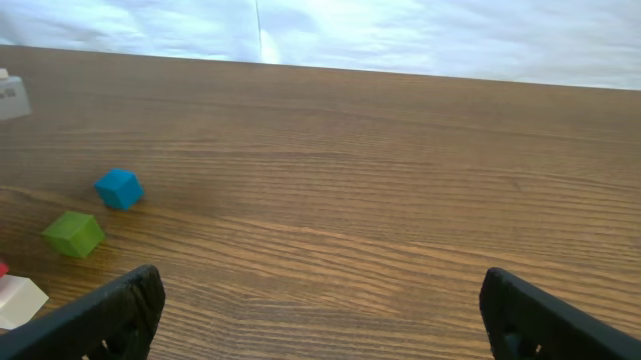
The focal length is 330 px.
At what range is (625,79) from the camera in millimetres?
505

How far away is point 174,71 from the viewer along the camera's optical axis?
22.55 inches

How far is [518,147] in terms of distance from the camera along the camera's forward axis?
1.301ft

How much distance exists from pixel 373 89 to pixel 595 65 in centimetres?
34.0

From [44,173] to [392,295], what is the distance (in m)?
0.387

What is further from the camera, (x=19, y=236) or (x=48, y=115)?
(x=48, y=115)

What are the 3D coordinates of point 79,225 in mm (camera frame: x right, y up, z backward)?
(-196, -34, -266)

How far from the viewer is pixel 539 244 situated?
0.285 meters

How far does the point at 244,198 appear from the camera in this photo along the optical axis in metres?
0.328

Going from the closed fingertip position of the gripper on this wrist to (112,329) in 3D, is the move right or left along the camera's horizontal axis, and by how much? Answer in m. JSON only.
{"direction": "left", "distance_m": 0.049}

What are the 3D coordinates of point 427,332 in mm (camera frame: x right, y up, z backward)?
(75, -104, -227)

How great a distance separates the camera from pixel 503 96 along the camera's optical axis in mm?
497

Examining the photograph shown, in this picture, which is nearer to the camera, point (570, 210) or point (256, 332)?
point (256, 332)

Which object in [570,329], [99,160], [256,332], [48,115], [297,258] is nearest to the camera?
[570,329]

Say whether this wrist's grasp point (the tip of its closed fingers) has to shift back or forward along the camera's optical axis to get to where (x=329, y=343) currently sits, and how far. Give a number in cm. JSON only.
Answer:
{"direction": "forward", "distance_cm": 12.1}

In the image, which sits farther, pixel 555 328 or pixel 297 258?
pixel 297 258

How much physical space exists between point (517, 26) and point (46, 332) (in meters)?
0.606

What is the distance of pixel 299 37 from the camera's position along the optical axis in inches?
22.01

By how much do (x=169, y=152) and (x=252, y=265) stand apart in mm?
201

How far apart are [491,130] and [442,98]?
97 mm

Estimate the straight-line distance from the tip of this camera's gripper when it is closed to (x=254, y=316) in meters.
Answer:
0.157

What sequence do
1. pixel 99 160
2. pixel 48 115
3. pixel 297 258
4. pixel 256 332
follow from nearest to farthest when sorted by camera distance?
pixel 256 332
pixel 297 258
pixel 99 160
pixel 48 115

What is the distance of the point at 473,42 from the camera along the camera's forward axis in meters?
0.510

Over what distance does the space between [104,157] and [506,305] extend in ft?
1.397

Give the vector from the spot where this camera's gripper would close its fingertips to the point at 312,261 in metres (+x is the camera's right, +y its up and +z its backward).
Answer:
(-0.005, -0.034, -0.172)

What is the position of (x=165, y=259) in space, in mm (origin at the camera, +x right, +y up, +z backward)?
(-127, -63, -271)

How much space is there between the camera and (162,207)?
12.56 inches
